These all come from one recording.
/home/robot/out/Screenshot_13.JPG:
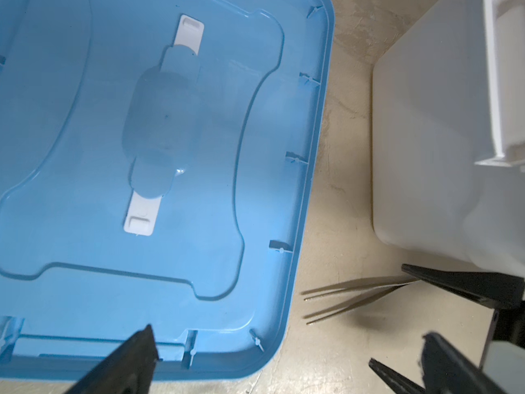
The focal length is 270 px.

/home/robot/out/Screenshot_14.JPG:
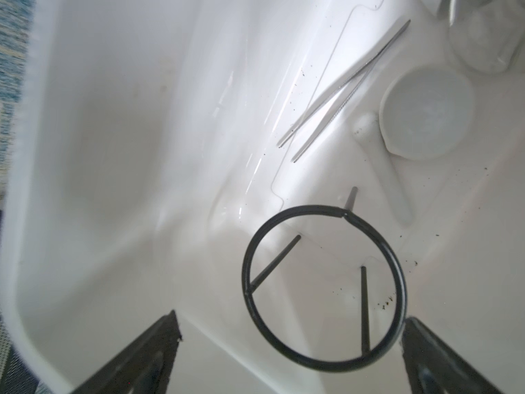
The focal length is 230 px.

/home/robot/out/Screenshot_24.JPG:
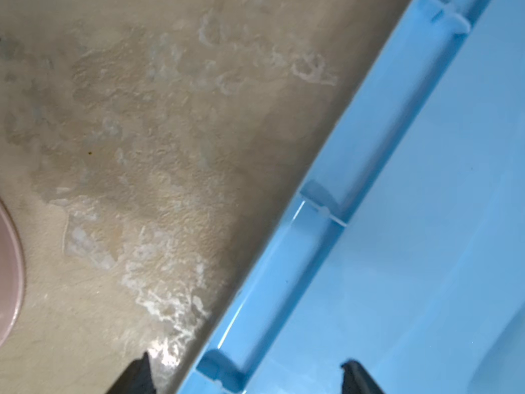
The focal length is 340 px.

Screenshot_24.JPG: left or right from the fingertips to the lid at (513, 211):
right
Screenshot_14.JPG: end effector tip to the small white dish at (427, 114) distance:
17.2 centimeters
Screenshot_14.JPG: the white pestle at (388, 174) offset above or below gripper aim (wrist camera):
1.5 centimeters up
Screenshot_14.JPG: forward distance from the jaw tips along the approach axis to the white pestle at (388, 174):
12.9 centimeters
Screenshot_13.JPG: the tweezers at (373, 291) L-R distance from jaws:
9.0 centimeters right
